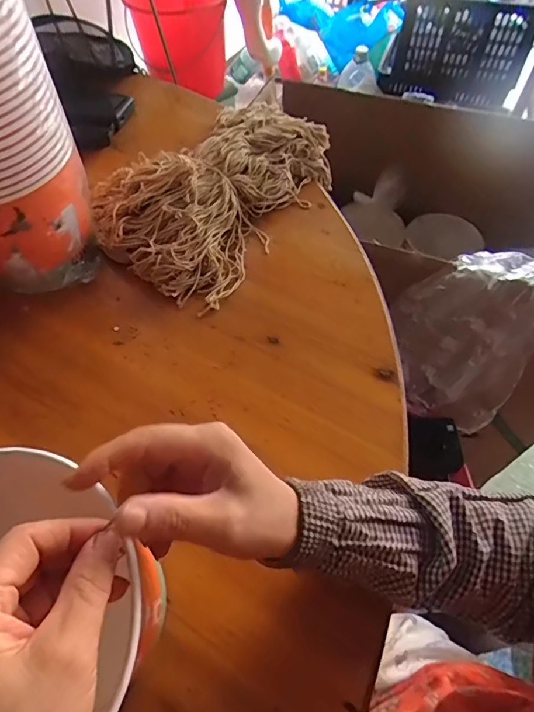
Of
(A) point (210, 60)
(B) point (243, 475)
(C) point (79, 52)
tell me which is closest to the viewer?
(B) point (243, 475)

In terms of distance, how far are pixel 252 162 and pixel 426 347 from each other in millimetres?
350

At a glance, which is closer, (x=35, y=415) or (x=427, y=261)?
(x=35, y=415)

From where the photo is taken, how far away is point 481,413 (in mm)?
733

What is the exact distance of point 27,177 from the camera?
0.400m

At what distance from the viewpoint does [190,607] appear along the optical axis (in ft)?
1.142

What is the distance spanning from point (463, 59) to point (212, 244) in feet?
4.980

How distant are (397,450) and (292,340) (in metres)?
0.153

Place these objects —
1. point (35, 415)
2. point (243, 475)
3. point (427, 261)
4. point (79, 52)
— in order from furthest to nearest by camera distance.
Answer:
point (79, 52)
point (427, 261)
point (35, 415)
point (243, 475)

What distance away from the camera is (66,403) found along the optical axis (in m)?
0.445

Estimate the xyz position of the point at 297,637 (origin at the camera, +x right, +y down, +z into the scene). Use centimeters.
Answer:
(2.2, 20.6, 34.0)

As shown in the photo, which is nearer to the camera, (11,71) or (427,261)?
(11,71)

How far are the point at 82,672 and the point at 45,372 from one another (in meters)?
0.342

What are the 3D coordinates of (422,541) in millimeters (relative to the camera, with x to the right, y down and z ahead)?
(102, 121, 304)

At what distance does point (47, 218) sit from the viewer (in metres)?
0.451

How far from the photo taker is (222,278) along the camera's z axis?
1.732 feet

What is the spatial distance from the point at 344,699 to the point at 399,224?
35.30 inches

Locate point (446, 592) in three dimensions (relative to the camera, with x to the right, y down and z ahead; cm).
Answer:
(12.1, 16.0, 31.6)

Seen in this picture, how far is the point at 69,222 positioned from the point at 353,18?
214.2 cm

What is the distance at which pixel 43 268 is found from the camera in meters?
0.490

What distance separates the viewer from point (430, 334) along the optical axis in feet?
2.146

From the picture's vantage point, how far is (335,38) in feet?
7.055

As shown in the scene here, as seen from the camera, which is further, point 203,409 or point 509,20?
point 509,20
